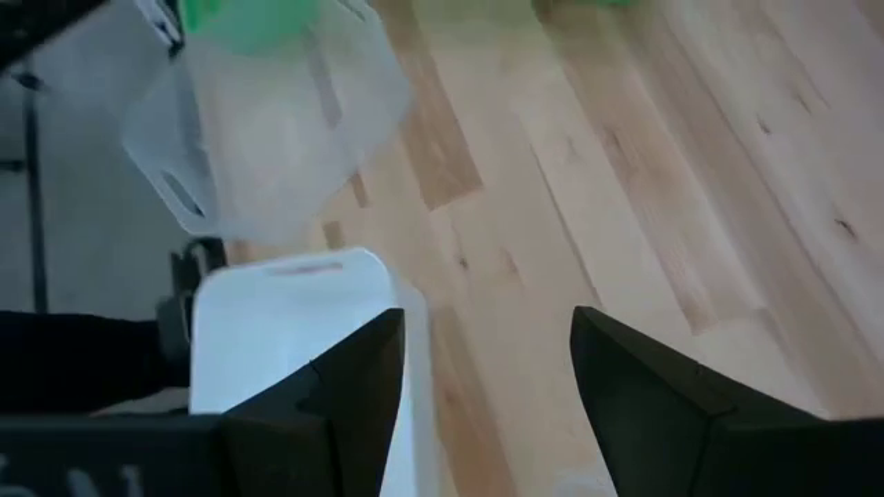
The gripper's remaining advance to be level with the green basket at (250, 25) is 15 inches.
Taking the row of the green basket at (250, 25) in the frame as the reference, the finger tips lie below it.
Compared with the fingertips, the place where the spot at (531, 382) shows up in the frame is lower.
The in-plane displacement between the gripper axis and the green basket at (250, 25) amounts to 8 inches to the left and 4 inches up.
